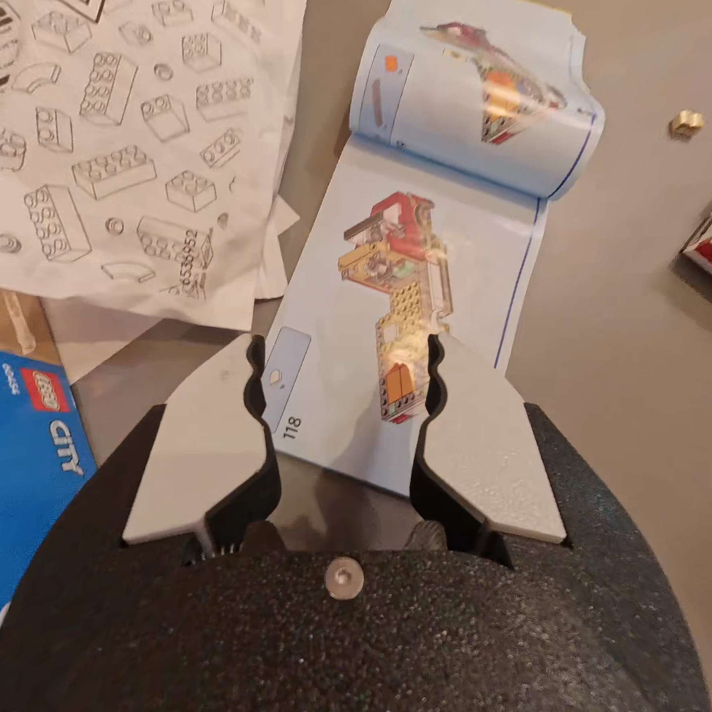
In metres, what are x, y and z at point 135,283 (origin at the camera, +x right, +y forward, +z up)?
(-0.097, 0.139, 0.032)

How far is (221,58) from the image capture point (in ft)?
0.489

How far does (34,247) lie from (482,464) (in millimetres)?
176

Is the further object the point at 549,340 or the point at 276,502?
the point at 549,340

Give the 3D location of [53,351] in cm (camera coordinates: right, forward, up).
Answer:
(-15.2, 15.8, 0.2)

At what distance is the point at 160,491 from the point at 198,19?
203 mm

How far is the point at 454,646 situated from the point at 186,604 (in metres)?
0.038

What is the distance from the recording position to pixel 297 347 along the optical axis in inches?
6.72

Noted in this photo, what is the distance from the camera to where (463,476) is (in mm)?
70

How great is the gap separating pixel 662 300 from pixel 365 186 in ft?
0.628

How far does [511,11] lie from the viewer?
236mm

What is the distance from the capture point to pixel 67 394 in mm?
151

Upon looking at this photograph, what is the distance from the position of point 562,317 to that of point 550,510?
0.161 meters

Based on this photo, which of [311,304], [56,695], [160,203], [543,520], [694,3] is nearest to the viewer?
[56,695]

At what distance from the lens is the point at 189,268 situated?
5.67 inches

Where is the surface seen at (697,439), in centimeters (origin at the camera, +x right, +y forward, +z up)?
(18.9, 18.4, -4.7)

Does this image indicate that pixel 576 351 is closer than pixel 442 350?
No

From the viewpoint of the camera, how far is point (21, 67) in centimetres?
12.4

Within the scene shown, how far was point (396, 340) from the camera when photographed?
0.176 meters

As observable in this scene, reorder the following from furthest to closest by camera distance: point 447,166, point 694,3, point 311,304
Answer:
point 694,3 → point 447,166 → point 311,304

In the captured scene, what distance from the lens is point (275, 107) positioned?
0.527 ft

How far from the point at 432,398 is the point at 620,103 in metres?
0.275

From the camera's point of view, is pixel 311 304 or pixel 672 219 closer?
pixel 311 304
